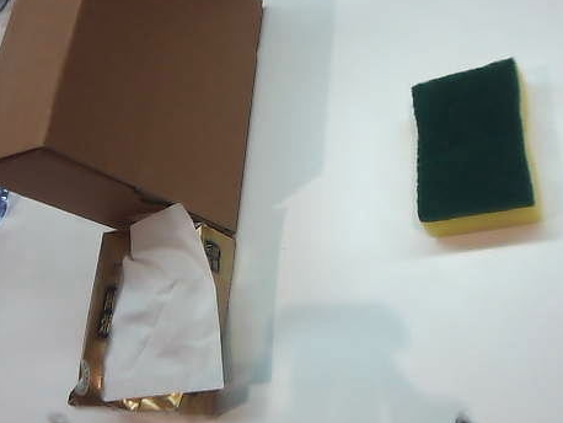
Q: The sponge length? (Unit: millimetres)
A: ~107 mm
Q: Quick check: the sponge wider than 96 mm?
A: no
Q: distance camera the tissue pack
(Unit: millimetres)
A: ~391 mm
